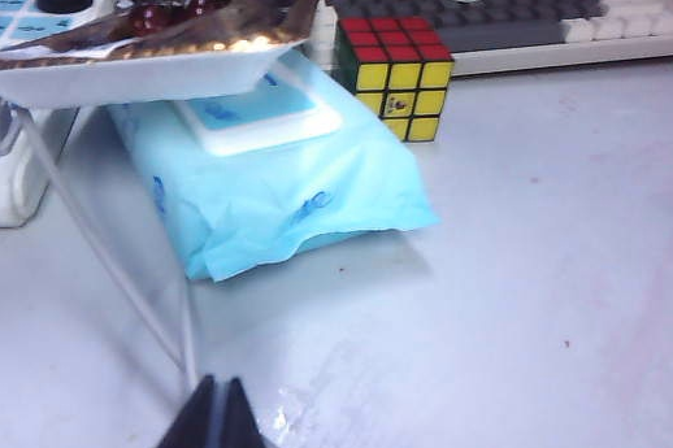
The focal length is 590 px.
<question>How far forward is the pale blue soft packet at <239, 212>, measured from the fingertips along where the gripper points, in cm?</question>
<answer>13.0 cm</answer>
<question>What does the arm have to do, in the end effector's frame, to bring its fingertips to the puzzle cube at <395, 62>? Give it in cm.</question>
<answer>7.1 cm right; 3.8 cm down; 24.2 cm forward</answer>
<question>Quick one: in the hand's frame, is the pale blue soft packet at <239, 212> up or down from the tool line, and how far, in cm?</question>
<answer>5.9 cm down</answer>
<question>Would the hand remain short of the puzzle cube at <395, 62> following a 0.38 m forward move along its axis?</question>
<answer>No</answer>
